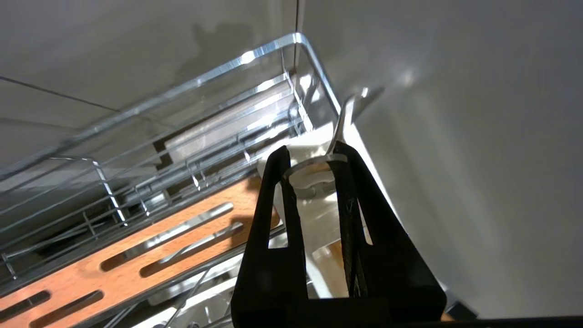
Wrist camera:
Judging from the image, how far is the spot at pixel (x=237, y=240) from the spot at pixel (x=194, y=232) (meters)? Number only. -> 0.033
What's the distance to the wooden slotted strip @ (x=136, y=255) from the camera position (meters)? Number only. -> 0.223
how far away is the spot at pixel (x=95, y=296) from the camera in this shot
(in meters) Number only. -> 0.230
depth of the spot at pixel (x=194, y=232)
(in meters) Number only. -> 0.222
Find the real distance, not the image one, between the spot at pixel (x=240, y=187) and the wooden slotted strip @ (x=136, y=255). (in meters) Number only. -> 0.096
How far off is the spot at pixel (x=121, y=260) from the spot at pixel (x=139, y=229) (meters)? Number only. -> 0.027
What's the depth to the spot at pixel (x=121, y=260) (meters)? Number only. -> 0.224
